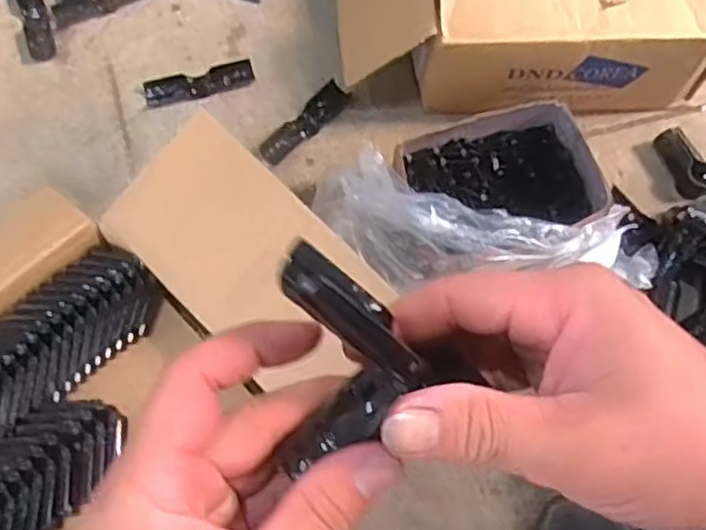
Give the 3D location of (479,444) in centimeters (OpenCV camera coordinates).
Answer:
(4.0, 5.7, 22.4)

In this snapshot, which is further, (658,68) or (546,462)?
(658,68)

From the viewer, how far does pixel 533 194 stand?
2.534 ft

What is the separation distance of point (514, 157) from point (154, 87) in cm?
43.7

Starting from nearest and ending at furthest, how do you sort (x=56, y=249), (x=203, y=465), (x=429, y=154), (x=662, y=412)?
1. (x=662, y=412)
2. (x=203, y=465)
3. (x=56, y=249)
4. (x=429, y=154)

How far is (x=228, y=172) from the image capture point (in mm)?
601

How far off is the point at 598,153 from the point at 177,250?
1.661ft

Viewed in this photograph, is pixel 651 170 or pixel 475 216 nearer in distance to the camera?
pixel 475 216

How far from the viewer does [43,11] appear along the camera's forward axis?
90.5 centimetres

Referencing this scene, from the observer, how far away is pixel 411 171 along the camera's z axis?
74.5cm

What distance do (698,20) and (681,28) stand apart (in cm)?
2.1

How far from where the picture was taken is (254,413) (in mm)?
261

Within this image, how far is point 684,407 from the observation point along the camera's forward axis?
0.702 ft

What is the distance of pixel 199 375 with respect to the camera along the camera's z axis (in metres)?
0.232

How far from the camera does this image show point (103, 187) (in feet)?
2.633

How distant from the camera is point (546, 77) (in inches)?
30.57

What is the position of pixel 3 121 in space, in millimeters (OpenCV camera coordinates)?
(-412, -169, 835)

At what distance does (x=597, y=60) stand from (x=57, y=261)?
580 mm

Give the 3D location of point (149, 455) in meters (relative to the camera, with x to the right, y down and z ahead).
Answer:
(-0.063, 0.059, 0.219)

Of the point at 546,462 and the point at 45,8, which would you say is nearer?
the point at 546,462

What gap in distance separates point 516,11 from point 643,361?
0.600 m

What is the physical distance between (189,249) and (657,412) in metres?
0.460

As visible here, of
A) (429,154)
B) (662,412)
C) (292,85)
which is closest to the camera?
(662,412)
